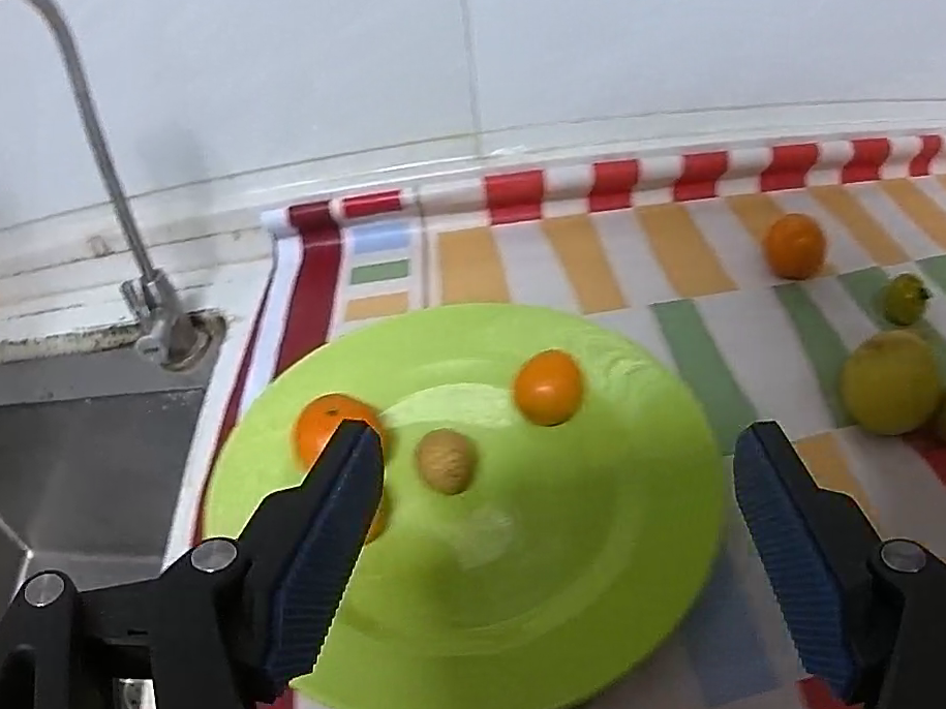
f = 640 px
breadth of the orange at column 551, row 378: 0.03 m
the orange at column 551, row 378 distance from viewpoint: 0.28 m
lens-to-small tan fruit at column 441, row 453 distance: 0.25 m
